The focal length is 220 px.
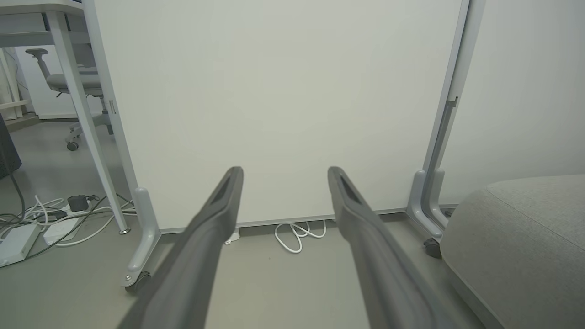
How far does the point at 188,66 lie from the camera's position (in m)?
0.578

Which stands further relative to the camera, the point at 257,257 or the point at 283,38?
the point at 257,257

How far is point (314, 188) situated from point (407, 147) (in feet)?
1.147

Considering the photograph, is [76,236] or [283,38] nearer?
[283,38]

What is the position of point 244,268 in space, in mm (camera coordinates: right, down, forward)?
(-155, 357, 704)

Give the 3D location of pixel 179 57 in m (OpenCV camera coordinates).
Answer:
(-0.293, -0.256, 0.568)

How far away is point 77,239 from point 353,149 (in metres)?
1.082

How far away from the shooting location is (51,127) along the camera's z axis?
2.237m

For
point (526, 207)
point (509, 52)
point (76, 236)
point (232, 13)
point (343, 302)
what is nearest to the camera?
point (526, 207)

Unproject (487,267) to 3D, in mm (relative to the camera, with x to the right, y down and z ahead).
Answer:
(418, 239, 462)

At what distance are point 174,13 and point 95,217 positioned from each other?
0.932 m

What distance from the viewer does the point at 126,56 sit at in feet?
1.799

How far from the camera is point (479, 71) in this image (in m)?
0.695

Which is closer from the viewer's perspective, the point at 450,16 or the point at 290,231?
the point at 450,16

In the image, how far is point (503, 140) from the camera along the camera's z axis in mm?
813

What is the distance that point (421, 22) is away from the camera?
61.5 centimetres

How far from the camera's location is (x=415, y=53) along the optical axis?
2.122 ft

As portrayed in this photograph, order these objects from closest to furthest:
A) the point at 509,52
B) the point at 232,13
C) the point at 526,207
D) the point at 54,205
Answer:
the point at 526,207
the point at 232,13
the point at 509,52
the point at 54,205

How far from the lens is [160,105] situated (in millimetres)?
605

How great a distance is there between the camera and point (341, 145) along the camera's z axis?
0.729 meters

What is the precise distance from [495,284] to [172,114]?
2.846 feet

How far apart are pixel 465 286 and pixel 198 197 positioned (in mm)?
783

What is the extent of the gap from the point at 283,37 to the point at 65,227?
109.6cm
